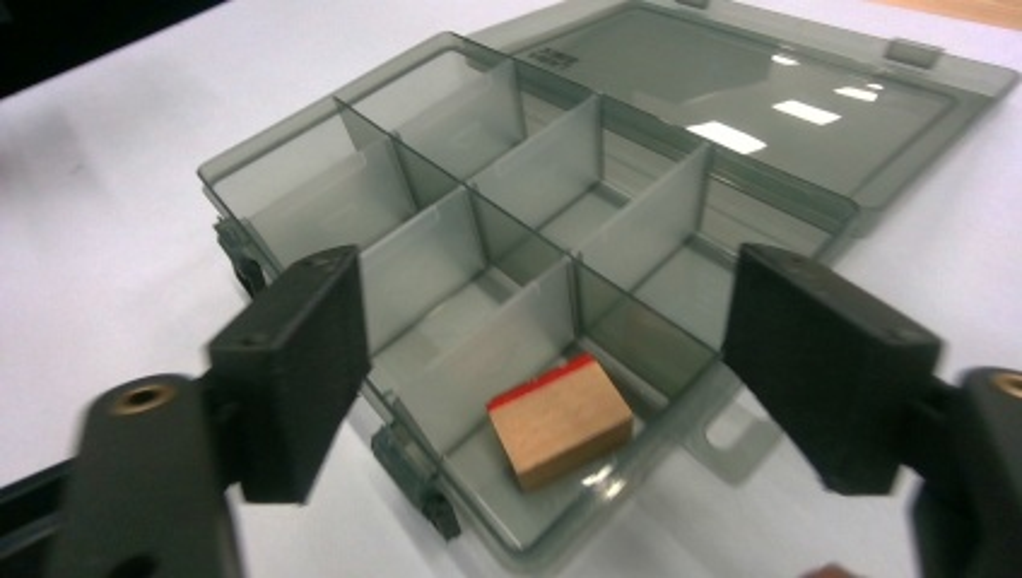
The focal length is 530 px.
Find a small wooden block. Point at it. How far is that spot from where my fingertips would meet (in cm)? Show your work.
Where the fingertips would meet: pixel (551, 319), depth: about 11.2 cm
Small wooden block: pixel (562, 415), depth: about 14.3 cm
Forward = object depth - fingertip depth = 14.3 - 11.2 = 3.1 cm
Right of the fingertips: about 0.6 cm
Down from the fingertips: about 2.8 cm
Straight-line distance = sqrt(forward^2 + right^2 + down^2) = sqrt(3.1^2 + 0.6^2 + 2.8^2) = 4.2 cm
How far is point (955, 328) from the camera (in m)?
0.160
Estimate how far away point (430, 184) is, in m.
0.197
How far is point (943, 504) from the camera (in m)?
0.061
